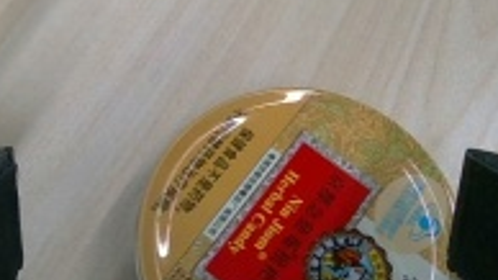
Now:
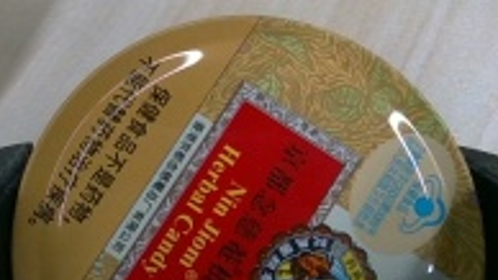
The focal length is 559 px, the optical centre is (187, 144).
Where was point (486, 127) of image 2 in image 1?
hidden
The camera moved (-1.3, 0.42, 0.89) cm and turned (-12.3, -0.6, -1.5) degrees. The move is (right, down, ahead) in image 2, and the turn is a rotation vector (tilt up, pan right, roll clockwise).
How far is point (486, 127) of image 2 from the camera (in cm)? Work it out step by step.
In image 1: hidden, so can't triangulate
Estimated depth: about 13.6 cm
